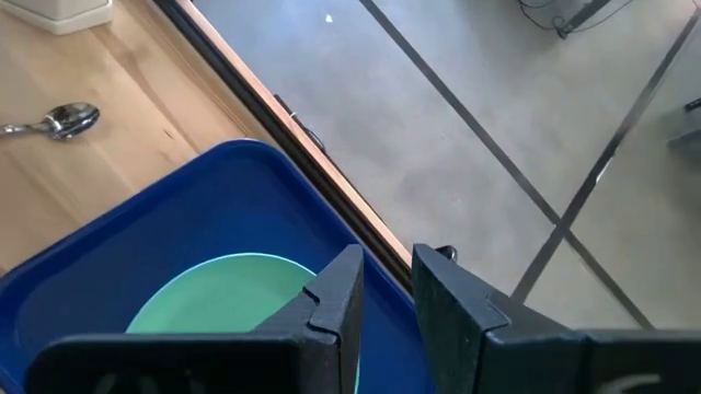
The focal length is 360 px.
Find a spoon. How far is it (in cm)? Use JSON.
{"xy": [71, 118], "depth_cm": 40.8}
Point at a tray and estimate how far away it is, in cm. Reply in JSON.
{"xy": [237, 204], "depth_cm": 45.9}
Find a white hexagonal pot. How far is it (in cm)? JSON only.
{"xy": [64, 16], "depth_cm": 42.3}
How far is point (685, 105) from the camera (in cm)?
291.9
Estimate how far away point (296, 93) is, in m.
1.564
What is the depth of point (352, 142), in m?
1.592
